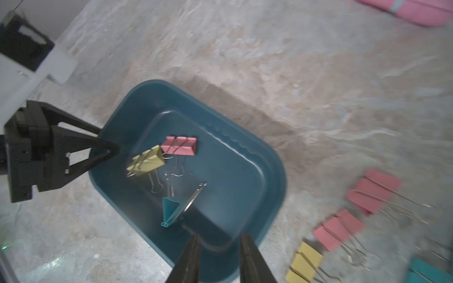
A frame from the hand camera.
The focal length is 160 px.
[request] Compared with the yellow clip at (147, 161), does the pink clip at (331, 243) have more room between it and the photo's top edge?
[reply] yes
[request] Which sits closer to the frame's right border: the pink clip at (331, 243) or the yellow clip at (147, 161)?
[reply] the pink clip
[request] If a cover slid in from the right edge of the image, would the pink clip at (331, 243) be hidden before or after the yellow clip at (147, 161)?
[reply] before
